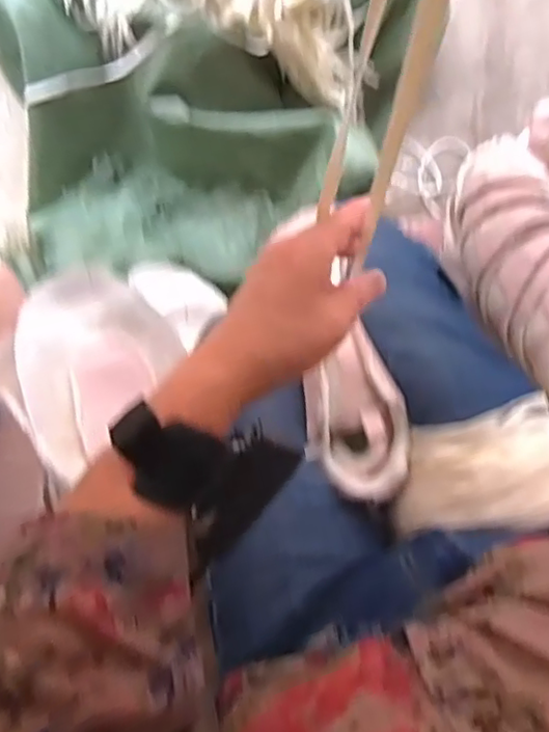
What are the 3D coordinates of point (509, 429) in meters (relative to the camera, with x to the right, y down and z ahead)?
(0.193, 0.050, 0.493)

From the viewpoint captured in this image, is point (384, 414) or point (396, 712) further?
point (384, 414)

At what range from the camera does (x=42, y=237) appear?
1.010 meters

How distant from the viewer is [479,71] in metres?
1.002

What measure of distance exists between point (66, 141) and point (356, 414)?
0.692m

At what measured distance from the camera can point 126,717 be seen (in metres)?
0.289

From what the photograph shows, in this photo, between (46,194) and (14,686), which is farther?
(46,194)

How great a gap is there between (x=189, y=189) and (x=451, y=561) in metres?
0.783

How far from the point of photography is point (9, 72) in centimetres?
90.2

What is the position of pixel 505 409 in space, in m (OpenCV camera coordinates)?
(0.197, 0.035, 0.509)

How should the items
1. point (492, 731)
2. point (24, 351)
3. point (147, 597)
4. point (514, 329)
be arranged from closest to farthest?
point (492, 731)
point (147, 597)
point (24, 351)
point (514, 329)

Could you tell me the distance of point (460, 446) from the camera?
50.2 centimetres

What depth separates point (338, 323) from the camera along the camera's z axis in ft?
1.064

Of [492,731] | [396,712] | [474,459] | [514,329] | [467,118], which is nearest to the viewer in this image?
[492,731]

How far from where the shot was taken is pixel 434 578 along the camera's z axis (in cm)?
40.2

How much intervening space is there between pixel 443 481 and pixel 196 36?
650 millimetres

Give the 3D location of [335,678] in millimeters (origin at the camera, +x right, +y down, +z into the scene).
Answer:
(34, 149, 326)

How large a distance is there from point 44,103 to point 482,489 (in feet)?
2.604

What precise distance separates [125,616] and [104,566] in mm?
27

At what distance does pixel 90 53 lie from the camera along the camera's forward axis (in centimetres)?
85.8

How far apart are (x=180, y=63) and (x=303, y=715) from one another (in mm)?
778

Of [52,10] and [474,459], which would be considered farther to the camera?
[52,10]

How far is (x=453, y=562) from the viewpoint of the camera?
0.407m
